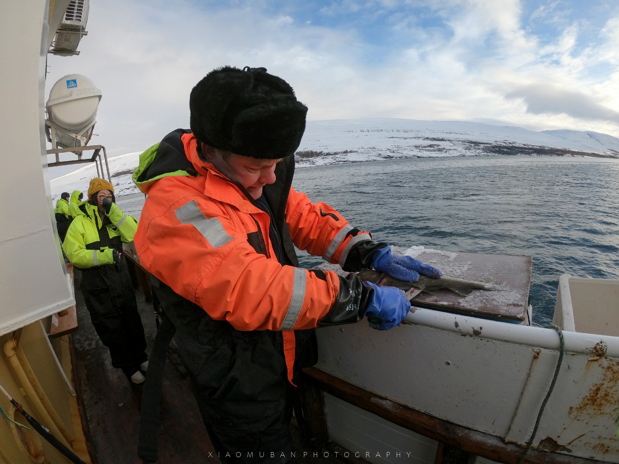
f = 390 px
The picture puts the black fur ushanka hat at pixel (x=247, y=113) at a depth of 98 cm.
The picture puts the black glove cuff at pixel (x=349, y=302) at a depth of 110 cm.
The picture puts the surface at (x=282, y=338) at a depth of 123 cm.
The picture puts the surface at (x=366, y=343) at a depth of 138 cm.
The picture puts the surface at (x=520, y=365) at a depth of 112 cm.
